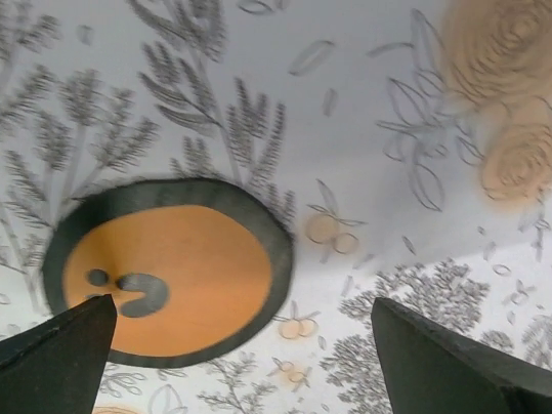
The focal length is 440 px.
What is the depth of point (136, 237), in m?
0.145
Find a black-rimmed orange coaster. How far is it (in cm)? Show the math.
Position in the image: (177, 245)
Edge pixels: (44, 279), (292, 268)
Size in the image = sqrt((292 - 44)^2 + (279 - 268)^2) = 248 px
Physical size ≈ 8.7 cm
Depth = focal length * physical size / size in the image = 440 * 8.7 / 248 = 15.4 cm
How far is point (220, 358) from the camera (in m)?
0.184
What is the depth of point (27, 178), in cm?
13.2
